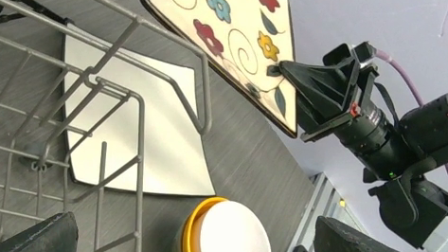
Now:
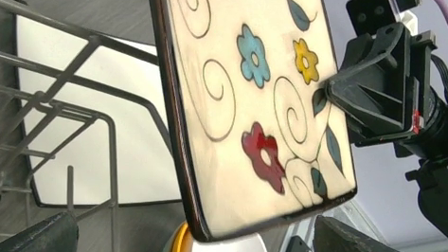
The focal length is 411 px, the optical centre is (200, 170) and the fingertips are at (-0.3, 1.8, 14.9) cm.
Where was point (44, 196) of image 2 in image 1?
[78, 173]
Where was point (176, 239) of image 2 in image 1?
[188, 221]
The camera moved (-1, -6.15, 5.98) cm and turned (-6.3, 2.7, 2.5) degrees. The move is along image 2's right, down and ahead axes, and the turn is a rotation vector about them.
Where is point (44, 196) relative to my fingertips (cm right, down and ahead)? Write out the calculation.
Match in image 1: (78, 173)
Lens distortion: small
Without the rotation = (78, 173) rotated by (6.3, -2.7, -2.5) degrees = (55, 133)
Parallax in y = 133 - 196 = -63 px
Pixels from centre = 133 - 170 = -37 px
Depth = (focal length * move down - pixels from centre * move ahead) / parallax = (411 * (-6.15) - (-37) * 5.98) / (-63) = (-2527.65 - (-221.26)) / (-63) = -2306.39 / (-63) = 36.6 cm
Right of the camera = (x - centre x) * depth / focal length = (44 - 200) * 36.6 / 411 = -13.9 cm
Down from the camera = (y - centre y) * depth / focal length = (196 - 170) * 36.6 / 411 = 2.3 cm
Offset = (right, down, depth) - fingertips = (-13.9, 2.3, 36.6) - (-0.3, 1.8, 14.9) = (-13.6, 0.5, 21.7) cm
If I closed now, would that point be between the fingertips? no
